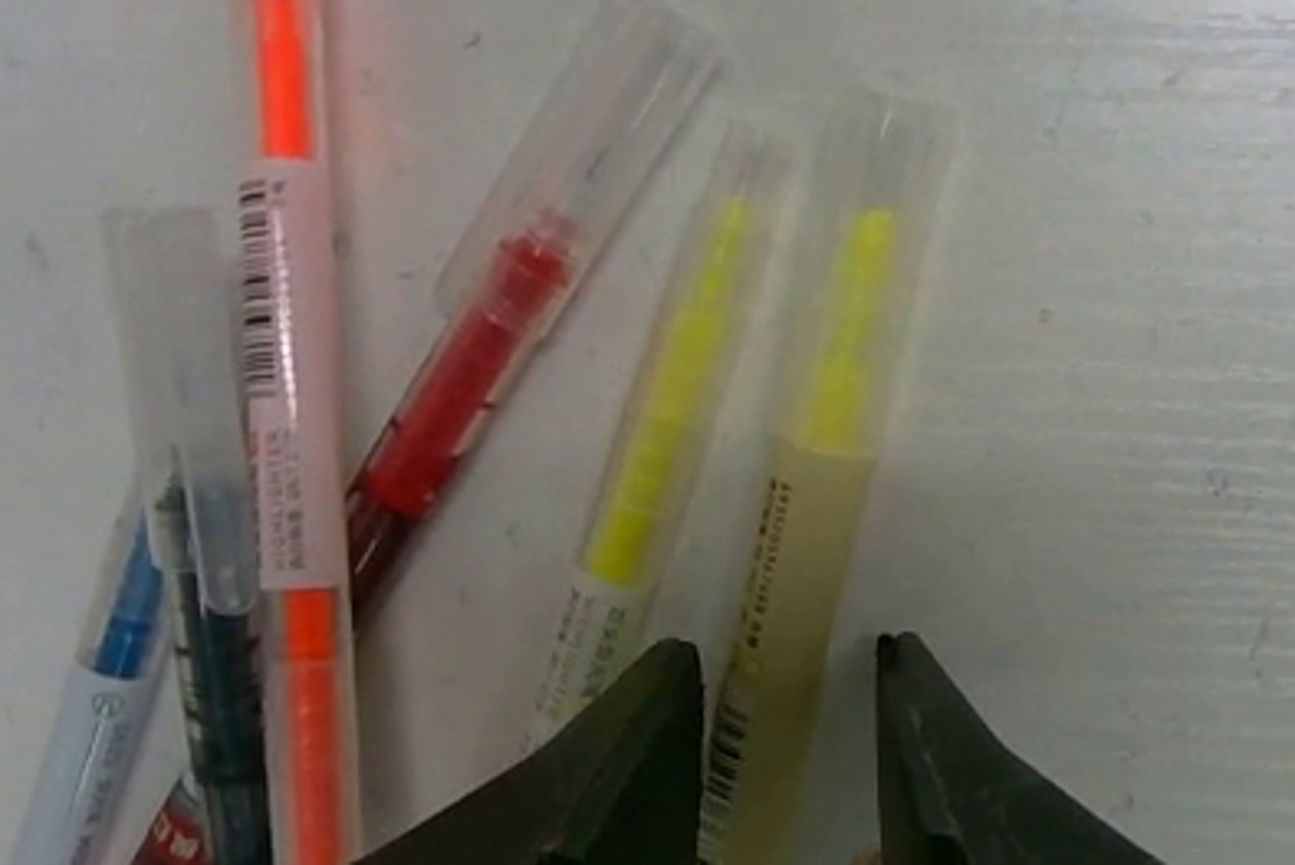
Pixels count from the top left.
What is the distance between the camera and the yellow highlighter located at 889,143 (cm)?
14 cm

Based on this photo, what's the distance between the blue pen located at 110,692 and the yellow highlighter located at 889,143 (cm)?
12 cm

Let me know the depth of the orange highlighter located at 284,205. (Unit: cm)
15 cm

